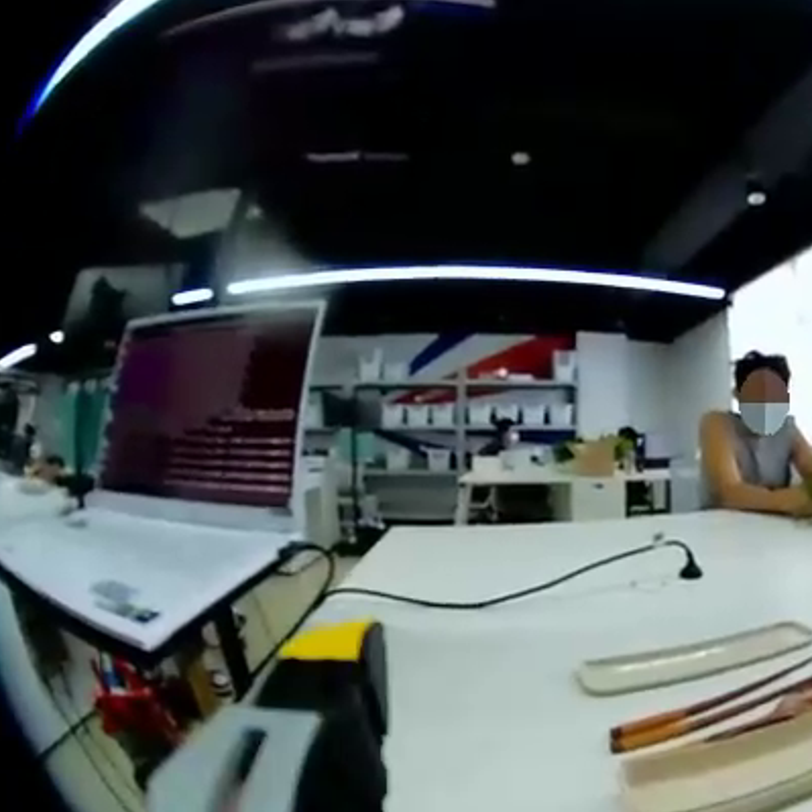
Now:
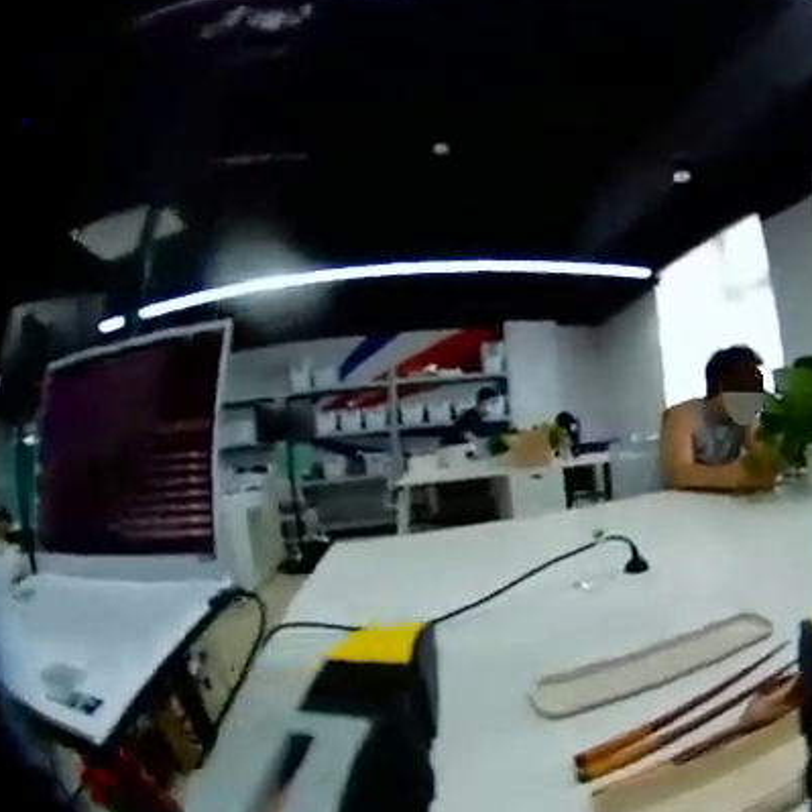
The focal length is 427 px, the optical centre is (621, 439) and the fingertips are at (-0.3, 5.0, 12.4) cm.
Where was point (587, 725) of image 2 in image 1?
[627, 704]
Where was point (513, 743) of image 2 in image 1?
[554, 714]
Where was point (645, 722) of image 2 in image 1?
[683, 707]
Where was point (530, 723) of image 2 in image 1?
[573, 698]
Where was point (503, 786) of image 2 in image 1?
[539, 750]
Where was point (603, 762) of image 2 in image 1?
[638, 737]
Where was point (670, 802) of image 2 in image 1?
[698, 777]
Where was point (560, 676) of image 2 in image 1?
[608, 660]
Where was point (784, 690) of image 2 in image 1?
out of view
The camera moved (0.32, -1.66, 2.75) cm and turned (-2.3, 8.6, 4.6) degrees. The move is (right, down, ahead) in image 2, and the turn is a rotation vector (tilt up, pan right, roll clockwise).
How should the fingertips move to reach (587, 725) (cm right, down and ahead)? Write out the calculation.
In image 1: (627, 704)
Lens distortion: too large to triangulate
Estimated depth ≈ 26.6 cm
Right of the camera ≈ -2.5 cm
Down from the camera ≈ 21.4 cm
Offset = (right, down, depth) - fingertips = (-2.5, 21.4, 26.6) - (-0.3, 5.0, 12.4) = (-2.2, 16.4, 14.2) cm
Between the fingers? no
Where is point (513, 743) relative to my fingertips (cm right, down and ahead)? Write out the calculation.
In image 1: (554, 714)
Lens distortion: too large to triangulate
Estimated depth ≈ 24.2 cm
Right of the camera ≈ -7.7 cm
Down from the camera ≈ 21.9 cm
Offset = (right, down, depth) - fingertips = (-7.7, 21.9, 24.2) - (-0.3, 5.0, 12.4) = (-7.4, 16.9, 11.8) cm
Between the fingers? no
